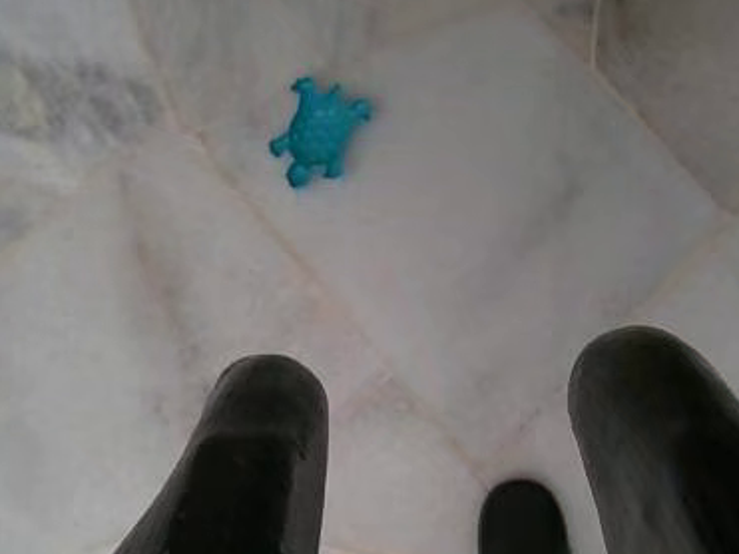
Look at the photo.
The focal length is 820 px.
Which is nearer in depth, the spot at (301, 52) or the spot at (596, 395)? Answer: spot at (596, 395)
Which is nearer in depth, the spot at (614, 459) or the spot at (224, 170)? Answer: spot at (614, 459)
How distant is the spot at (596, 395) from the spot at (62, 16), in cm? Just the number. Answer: 76.5
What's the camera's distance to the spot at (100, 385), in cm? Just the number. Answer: 69.1
